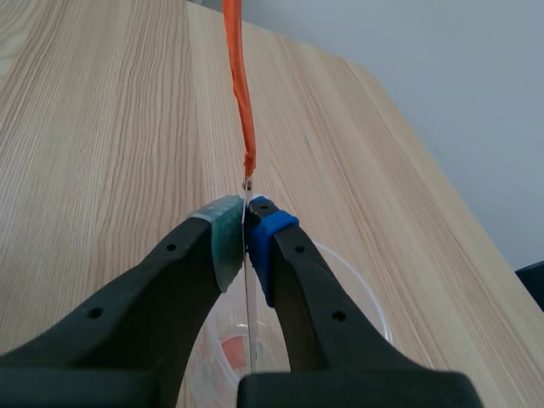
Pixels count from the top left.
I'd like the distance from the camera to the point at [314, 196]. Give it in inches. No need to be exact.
The camera is 14 in from the point at [314, 196].
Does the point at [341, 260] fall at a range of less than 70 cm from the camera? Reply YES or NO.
YES
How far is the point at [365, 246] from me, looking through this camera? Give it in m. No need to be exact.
The depth is 0.34 m.
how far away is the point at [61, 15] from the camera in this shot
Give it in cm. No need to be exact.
Its depth is about 38 cm.
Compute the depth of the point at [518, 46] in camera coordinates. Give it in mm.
709 mm from the camera.
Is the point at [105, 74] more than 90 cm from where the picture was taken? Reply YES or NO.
NO
